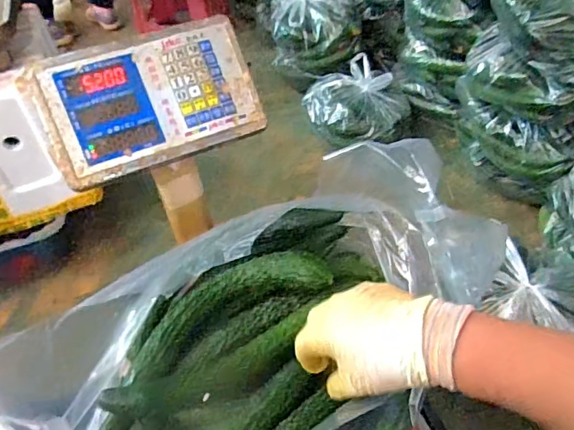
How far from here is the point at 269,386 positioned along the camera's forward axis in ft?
1.488

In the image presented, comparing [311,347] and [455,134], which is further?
[455,134]

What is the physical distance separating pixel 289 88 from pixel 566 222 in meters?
0.970

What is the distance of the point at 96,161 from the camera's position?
0.569 metres

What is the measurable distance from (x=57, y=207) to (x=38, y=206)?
38mm

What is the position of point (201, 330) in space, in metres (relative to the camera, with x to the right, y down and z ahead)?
(-0.090, 0.122, 0.525)

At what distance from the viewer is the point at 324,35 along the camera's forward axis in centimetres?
144.6

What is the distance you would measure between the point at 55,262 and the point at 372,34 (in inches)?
46.16

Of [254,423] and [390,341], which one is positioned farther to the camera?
[254,423]

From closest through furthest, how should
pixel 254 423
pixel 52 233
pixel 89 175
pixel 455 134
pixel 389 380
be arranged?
pixel 389 380 < pixel 254 423 < pixel 89 175 < pixel 52 233 < pixel 455 134

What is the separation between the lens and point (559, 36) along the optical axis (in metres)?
0.868

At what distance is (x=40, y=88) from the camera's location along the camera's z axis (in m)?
0.557

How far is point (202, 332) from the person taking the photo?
52.5 centimetres

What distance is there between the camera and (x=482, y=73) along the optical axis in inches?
40.91

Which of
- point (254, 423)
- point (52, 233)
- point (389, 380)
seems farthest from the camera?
point (52, 233)

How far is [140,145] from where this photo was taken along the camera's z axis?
581 millimetres

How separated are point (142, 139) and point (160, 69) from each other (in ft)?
0.280

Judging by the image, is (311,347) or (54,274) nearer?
(311,347)

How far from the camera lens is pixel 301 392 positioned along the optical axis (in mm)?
449

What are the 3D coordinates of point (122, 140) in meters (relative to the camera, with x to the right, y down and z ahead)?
(-0.188, -0.085, 0.577)

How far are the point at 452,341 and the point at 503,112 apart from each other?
34.13 inches

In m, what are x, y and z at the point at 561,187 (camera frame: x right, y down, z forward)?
(0.557, -0.055, 0.971)

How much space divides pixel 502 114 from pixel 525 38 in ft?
0.605
